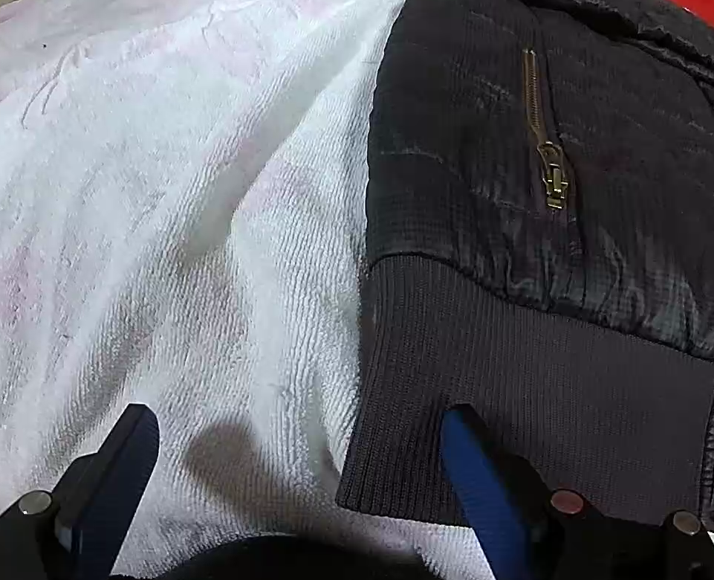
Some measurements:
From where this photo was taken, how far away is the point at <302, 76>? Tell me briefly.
Somewhere near 22.5 cm.
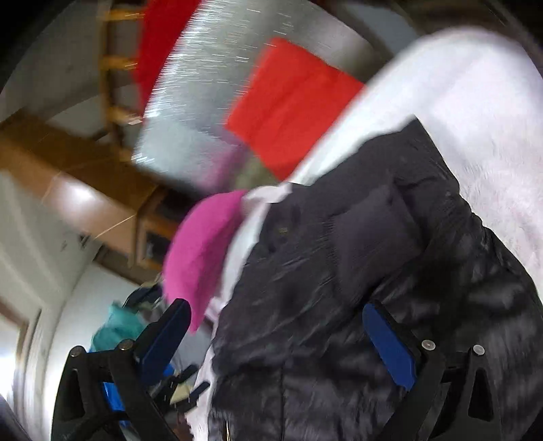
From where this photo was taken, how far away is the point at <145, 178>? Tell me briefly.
Somewhere near 87.9 cm.
